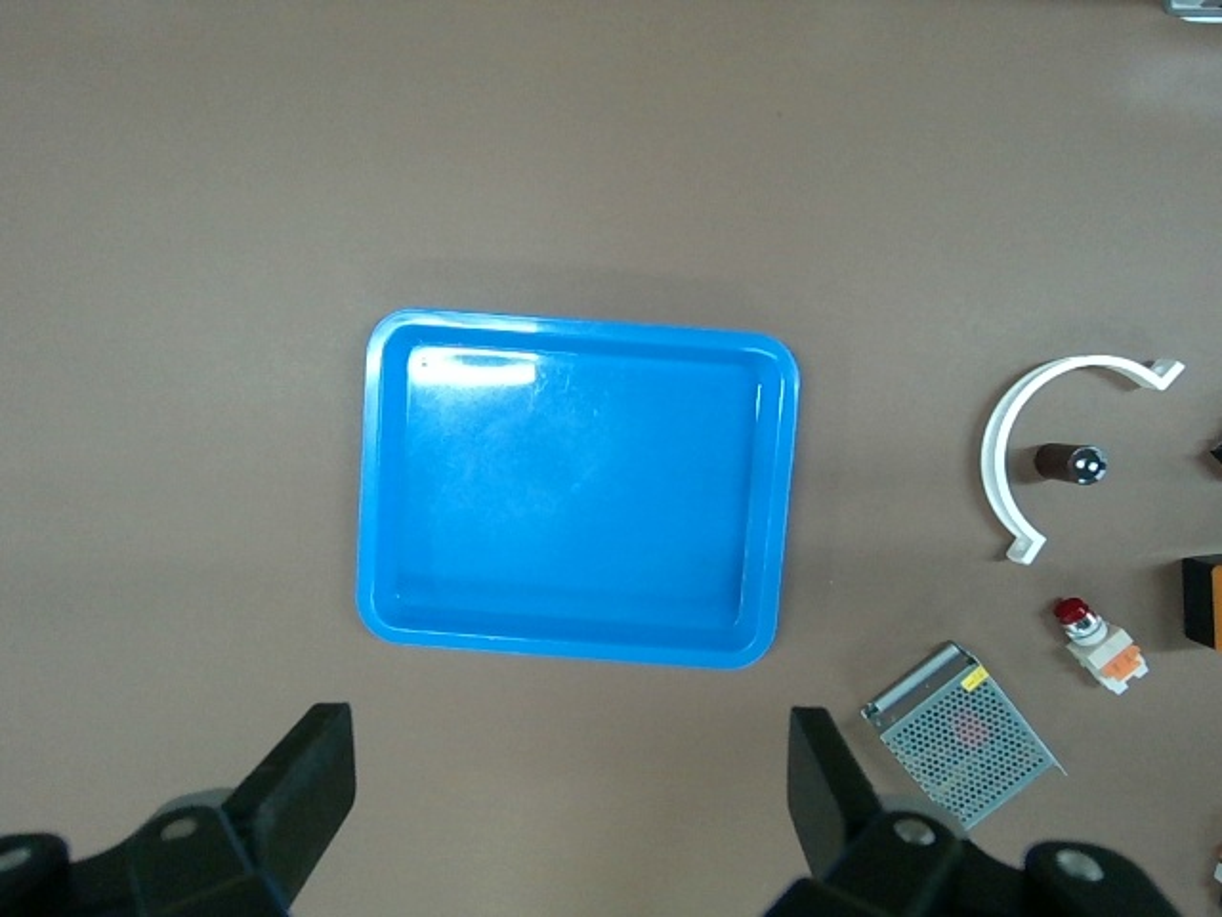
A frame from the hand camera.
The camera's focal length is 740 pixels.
Could you tell me whether the blue tray would fit into a gap 0.4 metres wide? True or false?
True

distance from the curved white strip near x=1156, y=377 to the blue tray near x=575, y=482?
The real-world distance between the curved white strip near x=1156, y=377 and the blue tray near x=575, y=482 is approximately 0.464 metres.

What is the depth value of the blue tray?
Along the camera's viewing axis, the blue tray is 0.607 metres out.

